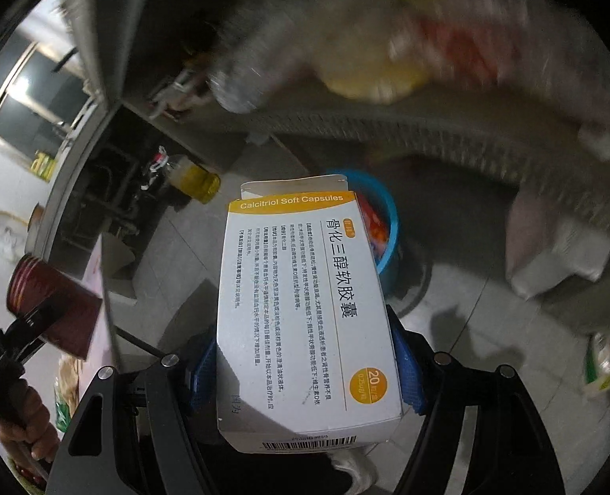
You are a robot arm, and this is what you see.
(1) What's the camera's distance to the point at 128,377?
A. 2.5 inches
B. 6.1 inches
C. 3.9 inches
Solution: A
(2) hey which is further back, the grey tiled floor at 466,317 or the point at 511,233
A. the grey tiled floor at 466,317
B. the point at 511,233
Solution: A
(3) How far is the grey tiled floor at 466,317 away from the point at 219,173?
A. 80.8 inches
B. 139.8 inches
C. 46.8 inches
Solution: C
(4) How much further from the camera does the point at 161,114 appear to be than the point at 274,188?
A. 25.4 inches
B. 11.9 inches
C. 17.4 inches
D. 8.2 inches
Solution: A
